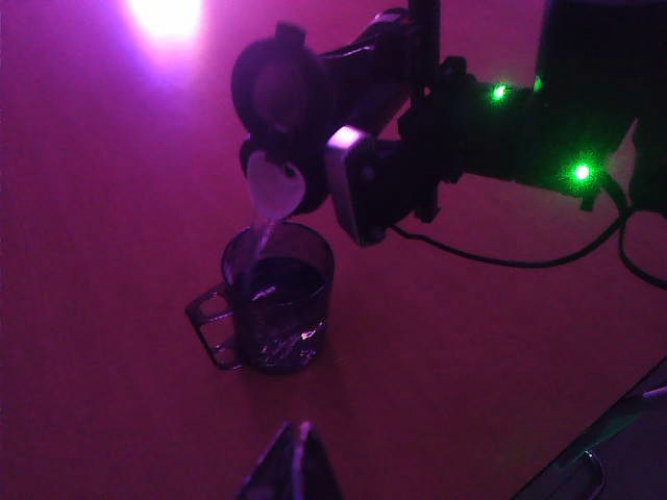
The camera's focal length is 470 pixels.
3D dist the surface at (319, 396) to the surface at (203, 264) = 16 cm
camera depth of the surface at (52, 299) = 39 cm
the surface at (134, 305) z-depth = 39 cm
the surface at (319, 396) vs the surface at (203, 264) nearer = the surface at (319, 396)
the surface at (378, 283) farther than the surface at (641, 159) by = 18 cm
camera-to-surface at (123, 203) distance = 47 cm
